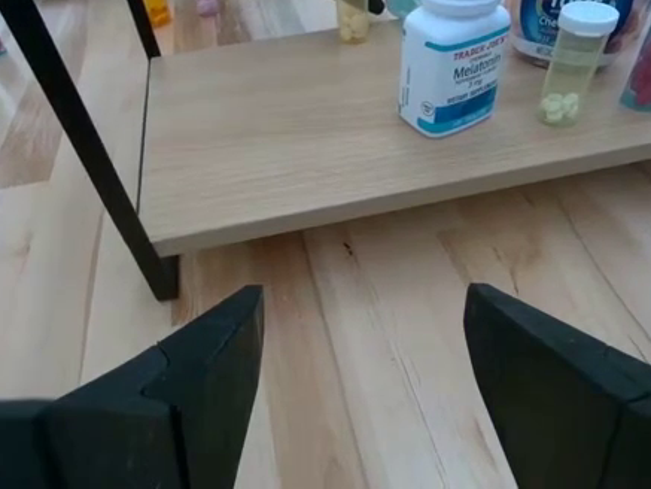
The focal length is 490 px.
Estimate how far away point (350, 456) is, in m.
0.203
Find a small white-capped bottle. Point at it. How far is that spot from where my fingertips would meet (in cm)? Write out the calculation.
Where the fingertips would meet: pixel (375, 306), depth ≈ 10.9 cm
Small white-capped bottle: pixel (456, 27), depth ≈ 23.5 cm
Forward = object depth - fingertip depth = 23.5 - 10.9 = 12.6 cm
Right of the fingertips ≈ 5.1 cm
Down from the fingertips ≈ -11.2 cm
Straight-line distance = √(forward² + right² + down²) = √(12.6² + 5.1² + (-11.2)²) = 17.6 cm
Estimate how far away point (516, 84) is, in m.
0.312
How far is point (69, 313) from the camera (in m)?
0.262
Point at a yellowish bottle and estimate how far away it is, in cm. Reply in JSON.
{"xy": [347, 11], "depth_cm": 35.1}
